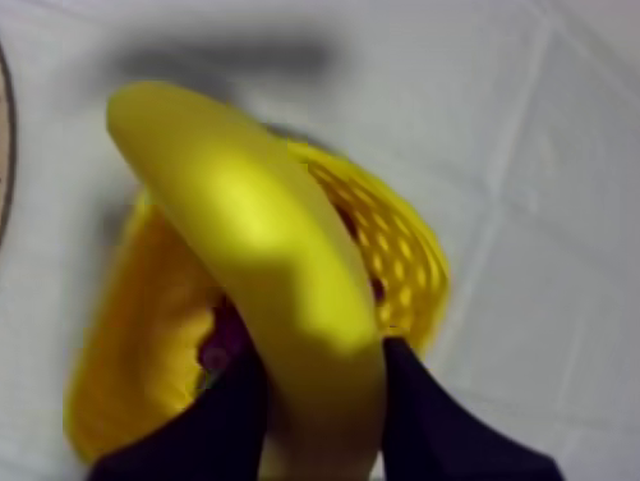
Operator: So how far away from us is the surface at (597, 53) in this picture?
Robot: approximately 41.5 cm
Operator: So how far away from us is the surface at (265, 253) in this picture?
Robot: approximately 9.7 cm
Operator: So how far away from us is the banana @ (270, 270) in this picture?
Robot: approximately 9.8 cm
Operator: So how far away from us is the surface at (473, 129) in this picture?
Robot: approximately 38.5 cm
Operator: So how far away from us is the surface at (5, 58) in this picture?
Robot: approximately 27.7 cm
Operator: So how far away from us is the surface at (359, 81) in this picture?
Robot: approximately 35.2 cm
